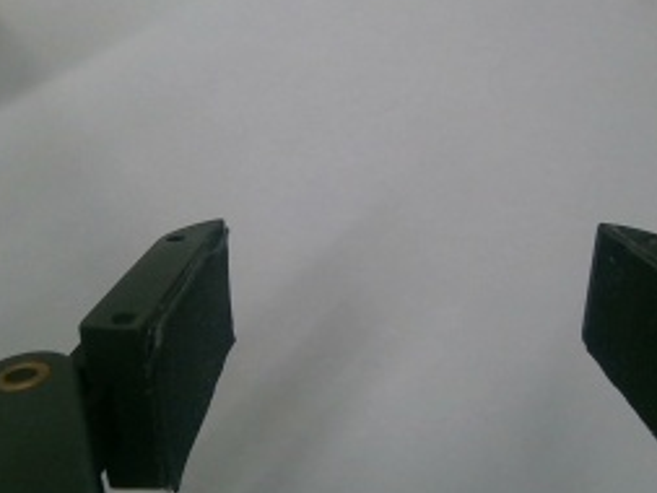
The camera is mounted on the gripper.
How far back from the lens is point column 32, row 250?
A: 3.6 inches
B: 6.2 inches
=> B: 6.2 inches
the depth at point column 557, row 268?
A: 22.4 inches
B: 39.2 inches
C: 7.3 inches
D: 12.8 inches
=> C: 7.3 inches
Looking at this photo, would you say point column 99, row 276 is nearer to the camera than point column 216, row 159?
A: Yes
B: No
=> A: Yes
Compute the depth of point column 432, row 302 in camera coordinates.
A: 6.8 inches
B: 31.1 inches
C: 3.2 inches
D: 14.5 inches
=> A: 6.8 inches
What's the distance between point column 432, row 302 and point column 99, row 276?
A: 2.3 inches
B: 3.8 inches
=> B: 3.8 inches
